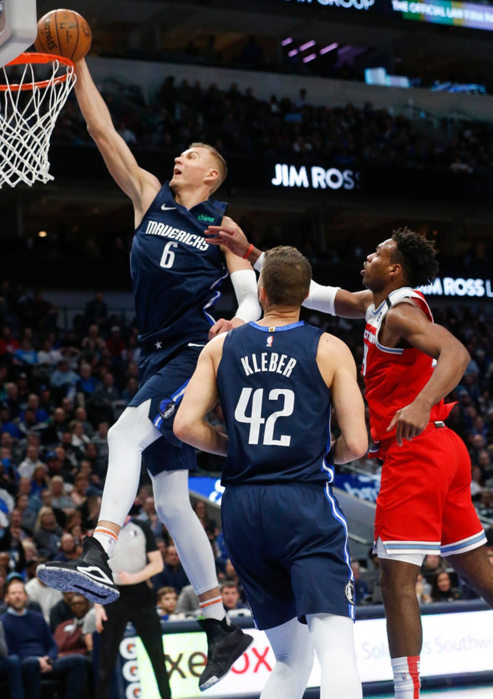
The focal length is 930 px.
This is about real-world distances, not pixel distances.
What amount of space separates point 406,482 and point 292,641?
1166mm

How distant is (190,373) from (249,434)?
1.22 metres

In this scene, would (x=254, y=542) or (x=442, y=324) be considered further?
(x=442, y=324)

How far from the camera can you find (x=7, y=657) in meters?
8.00

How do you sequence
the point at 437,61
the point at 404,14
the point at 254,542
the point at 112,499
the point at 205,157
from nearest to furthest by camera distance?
the point at 254,542, the point at 112,499, the point at 205,157, the point at 404,14, the point at 437,61

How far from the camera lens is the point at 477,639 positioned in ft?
31.6

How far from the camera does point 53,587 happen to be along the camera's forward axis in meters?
4.29

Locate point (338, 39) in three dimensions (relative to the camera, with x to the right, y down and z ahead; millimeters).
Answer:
(2757, -9286, 27844)

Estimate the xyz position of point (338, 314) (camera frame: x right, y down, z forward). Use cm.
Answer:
(57, -22, 574)

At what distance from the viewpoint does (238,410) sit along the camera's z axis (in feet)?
12.8

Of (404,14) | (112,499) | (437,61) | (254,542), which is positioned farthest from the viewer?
(437,61)

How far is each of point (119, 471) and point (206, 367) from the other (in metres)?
0.99

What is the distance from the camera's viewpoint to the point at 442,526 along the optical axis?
4.92 meters

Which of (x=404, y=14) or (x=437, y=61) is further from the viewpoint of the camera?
(x=437, y=61)

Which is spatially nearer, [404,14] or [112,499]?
[112,499]

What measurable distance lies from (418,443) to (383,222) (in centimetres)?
2459

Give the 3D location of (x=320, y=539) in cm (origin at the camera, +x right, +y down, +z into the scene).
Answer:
(30, 77, 377)

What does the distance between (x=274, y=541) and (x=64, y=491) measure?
8923 mm

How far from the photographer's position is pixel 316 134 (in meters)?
22.5

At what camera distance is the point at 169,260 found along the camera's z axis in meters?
5.14

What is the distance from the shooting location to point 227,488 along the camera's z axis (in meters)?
3.99

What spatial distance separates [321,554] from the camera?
3.77 m

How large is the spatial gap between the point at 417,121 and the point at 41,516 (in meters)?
16.3
